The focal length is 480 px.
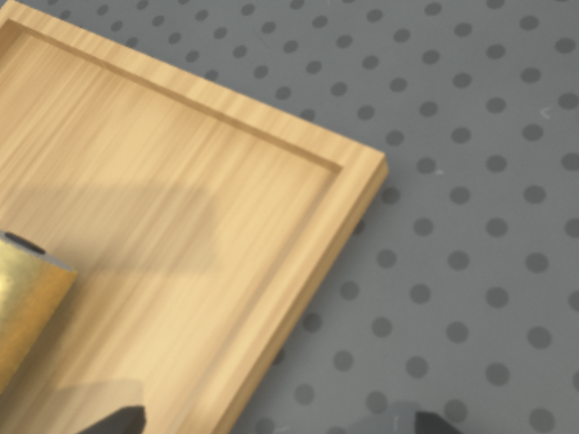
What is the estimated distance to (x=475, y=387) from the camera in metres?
0.109

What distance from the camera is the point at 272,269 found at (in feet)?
0.440

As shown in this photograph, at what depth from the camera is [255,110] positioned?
149 millimetres

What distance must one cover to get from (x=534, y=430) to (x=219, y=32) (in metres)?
0.161

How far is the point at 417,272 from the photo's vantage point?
125 mm

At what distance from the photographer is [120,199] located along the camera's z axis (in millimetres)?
161

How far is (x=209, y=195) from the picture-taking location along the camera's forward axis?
150 mm

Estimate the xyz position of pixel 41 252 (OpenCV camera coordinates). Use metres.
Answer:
(-0.071, 0.010, 0.141)

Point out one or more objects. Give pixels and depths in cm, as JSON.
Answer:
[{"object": "tray", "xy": [145, 300], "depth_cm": 14.3}]

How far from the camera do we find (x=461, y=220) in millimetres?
126

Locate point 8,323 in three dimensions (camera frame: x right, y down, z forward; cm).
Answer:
(-7.3, 2.8, 12.8)

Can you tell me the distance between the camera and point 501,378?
0.356ft
